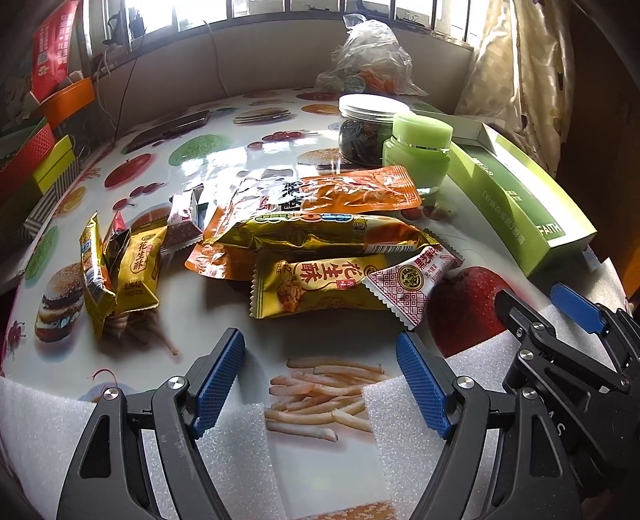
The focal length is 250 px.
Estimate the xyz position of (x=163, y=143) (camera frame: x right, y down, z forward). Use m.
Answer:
(-0.247, -0.202, 0.299)

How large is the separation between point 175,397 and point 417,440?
0.10 m

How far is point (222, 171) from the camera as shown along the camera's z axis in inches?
8.79

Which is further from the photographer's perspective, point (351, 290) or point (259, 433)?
point (351, 290)

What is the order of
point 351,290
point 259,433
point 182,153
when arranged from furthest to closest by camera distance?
point 182,153, point 351,290, point 259,433

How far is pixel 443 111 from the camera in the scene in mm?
607

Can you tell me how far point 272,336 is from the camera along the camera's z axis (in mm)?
124

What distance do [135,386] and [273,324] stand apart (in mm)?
93

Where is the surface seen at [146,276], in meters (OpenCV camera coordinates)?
(-0.107, 0.004, 0.127)

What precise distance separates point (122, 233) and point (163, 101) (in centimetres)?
53.5

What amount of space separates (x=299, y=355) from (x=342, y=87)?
540mm

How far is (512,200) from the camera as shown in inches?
5.68

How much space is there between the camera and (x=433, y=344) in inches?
4.71

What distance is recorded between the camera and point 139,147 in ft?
1.01

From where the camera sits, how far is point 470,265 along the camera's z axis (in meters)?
0.15

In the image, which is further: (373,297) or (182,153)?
(182,153)

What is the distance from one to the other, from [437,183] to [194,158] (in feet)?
0.88

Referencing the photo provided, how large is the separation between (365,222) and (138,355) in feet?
0.51

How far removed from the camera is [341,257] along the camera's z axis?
13.6 centimetres

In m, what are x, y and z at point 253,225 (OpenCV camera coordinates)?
(-0.035, -0.024, 0.129)

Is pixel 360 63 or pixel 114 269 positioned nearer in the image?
pixel 114 269

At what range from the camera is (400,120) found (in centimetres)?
15.8

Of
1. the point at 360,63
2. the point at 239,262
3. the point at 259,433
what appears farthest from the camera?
the point at 360,63
